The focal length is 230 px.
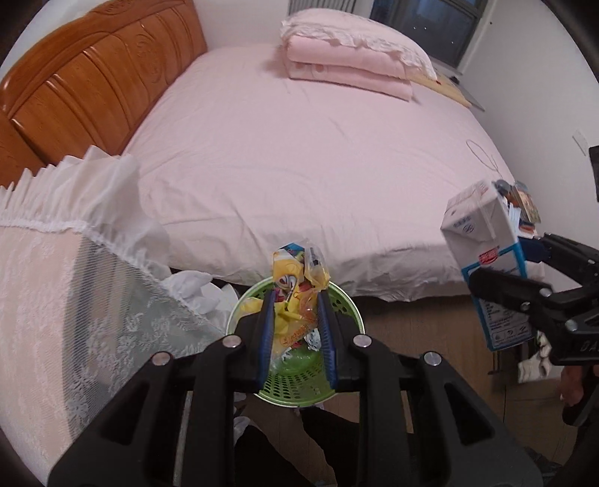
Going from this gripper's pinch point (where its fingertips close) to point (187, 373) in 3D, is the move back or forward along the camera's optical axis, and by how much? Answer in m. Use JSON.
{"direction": "back", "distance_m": 0.066}

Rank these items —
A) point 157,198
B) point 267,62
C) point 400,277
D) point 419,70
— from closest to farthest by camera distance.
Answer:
point 157,198 < point 400,277 < point 419,70 < point 267,62

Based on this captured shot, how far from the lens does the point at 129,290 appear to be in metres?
0.204

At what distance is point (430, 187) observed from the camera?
642 millimetres

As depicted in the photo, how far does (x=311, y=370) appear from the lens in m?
0.561

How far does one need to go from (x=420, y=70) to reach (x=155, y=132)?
3.906 ft

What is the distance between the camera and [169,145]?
0.614m

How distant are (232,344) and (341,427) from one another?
64.0 cm

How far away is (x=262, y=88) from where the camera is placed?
81.1cm

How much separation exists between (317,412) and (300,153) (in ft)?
2.840

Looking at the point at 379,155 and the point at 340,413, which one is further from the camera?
the point at 340,413

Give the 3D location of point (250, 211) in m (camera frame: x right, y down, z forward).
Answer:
(-0.107, -0.077, 0.536)

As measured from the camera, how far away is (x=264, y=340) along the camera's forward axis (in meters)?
0.080

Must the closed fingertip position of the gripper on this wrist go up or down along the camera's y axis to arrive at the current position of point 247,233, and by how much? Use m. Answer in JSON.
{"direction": "up", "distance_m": 0.059}

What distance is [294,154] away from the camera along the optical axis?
25.05 inches

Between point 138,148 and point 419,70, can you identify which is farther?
point 419,70

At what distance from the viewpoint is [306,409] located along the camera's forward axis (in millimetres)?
720

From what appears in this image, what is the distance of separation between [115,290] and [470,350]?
4.861 feet

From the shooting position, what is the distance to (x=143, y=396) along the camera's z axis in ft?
0.157

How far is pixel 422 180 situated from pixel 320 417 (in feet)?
2.797

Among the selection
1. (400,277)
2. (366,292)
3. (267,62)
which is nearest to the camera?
(400,277)

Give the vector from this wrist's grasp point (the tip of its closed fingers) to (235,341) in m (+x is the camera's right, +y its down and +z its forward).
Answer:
(-0.021, 0.001, -0.054)

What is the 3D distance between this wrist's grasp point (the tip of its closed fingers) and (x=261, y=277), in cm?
41.1

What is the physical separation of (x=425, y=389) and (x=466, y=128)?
1513 mm

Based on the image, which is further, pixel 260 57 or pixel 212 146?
pixel 260 57

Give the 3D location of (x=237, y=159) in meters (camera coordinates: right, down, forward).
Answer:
(-0.163, -0.239, 0.607)

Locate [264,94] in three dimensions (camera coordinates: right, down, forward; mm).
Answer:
(-126, -599, 782)
